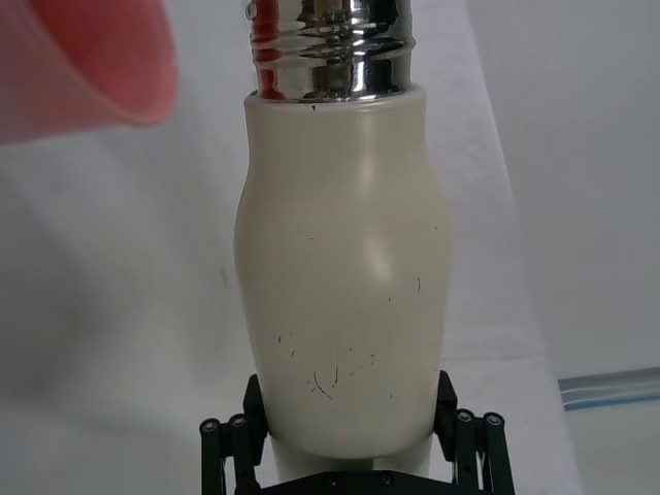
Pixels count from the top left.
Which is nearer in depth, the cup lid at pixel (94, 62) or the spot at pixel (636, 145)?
Of the spot at pixel (636, 145) and the cup lid at pixel (94, 62), the one nearer the lens is the cup lid at pixel (94, 62).
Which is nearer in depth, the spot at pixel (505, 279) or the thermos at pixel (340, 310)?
Of the thermos at pixel (340, 310) and the spot at pixel (505, 279), the one nearer the lens is the thermos at pixel (340, 310).
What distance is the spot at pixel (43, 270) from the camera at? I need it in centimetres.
The camera is separated from the spot at pixel (43, 270) by 16.6 centimetres.
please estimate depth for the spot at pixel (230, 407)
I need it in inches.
The camera sees the spot at pixel (230, 407) at a depth of 12.0 inches.
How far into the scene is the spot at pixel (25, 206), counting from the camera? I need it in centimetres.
In camera coordinates, the spot at pixel (25, 206) has a depth of 16.3 centimetres.
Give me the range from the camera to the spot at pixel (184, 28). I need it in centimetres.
Relative to the camera, the spot at pixel (184, 28) sits at a depth of 35.6 centimetres.
